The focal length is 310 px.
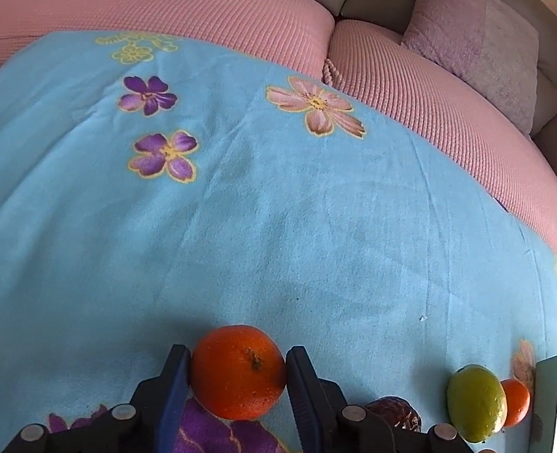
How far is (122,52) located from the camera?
0.219m

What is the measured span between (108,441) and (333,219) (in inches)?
6.60

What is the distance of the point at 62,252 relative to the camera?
0.399ft

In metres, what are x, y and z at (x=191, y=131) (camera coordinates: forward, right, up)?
(0.190, -0.054, 0.063)

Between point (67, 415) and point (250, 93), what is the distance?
9.45 inches

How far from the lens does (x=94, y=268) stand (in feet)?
0.409

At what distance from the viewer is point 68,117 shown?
0.164 metres

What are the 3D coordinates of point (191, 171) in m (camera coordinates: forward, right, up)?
(0.174, -0.049, 0.033)

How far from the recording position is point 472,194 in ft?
0.942

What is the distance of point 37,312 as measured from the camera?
0.335 ft

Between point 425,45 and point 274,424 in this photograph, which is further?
point 425,45

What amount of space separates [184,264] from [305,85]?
20.9 centimetres

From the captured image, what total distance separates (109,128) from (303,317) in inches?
6.36

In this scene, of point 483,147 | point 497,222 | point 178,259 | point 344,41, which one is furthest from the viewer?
point 344,41

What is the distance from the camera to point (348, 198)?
0.207 metres

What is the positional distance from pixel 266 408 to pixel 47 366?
0.093m

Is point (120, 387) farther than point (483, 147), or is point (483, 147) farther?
point (483, 147)

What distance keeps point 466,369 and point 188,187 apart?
0.652ft

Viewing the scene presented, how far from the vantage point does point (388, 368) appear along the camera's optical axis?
154 mm

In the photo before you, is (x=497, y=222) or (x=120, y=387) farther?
(x=497, y=222)

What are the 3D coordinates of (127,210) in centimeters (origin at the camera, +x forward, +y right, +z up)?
(14.6, -7.6, 1.0)

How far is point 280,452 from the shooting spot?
4.35 inches

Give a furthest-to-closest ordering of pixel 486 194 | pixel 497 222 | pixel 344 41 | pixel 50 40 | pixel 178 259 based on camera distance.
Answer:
pixel 344 41, pixel 486 194, pixel 497 222, pixel 50 40, pixel 178 259
